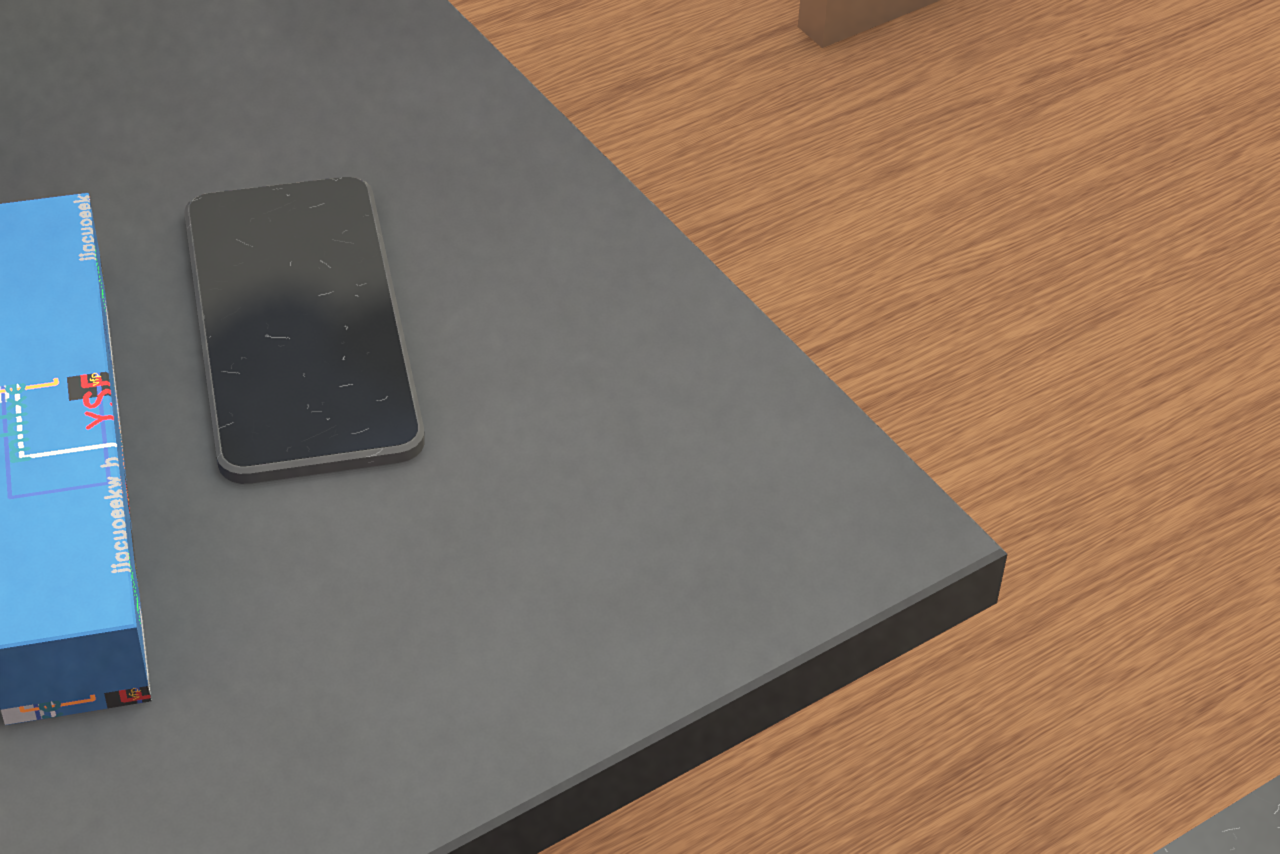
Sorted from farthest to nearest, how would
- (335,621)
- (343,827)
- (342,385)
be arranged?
1. (342,385)
2. (335,621)
3. (343,827)

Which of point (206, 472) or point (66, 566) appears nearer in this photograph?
point (66, 566)

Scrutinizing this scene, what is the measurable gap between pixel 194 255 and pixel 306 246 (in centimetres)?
4.1

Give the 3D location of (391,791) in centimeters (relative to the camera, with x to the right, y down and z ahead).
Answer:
(-7.5, 11.0, 71.6)

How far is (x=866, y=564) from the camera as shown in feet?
2.57

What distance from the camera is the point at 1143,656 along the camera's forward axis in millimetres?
1741

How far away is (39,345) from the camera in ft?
2.59

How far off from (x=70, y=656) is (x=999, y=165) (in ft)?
5.01

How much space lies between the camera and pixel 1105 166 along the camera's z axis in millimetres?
2129

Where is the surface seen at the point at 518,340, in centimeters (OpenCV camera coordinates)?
(-4.4, -3.1, 85.3)

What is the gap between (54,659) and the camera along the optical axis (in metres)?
0.71

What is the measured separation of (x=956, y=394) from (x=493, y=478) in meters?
1.16

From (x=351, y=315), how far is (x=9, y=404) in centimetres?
13.2

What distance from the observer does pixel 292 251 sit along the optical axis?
0.87 metres

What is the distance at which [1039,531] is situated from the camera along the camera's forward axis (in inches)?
71.80

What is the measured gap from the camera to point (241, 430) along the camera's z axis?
0.81 m

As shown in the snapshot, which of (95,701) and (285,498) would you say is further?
(285,498)
